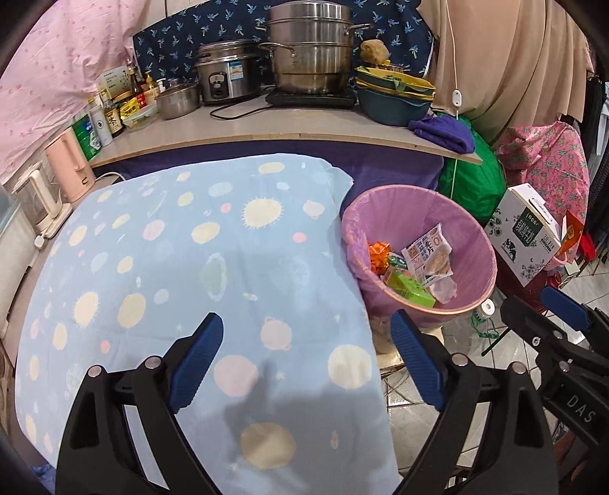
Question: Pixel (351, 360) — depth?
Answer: Close to 22.4cm.

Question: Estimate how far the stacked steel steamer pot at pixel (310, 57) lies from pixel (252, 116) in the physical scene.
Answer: Approximately 24.9cm.

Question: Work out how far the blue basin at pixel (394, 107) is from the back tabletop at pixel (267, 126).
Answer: I'd say 33.6cm.

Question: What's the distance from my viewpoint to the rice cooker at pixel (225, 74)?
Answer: I'd say 62.0cm.

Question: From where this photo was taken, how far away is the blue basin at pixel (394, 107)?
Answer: Roughly 49.8cm from the viewpoint.

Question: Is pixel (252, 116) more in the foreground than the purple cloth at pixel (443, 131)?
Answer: no

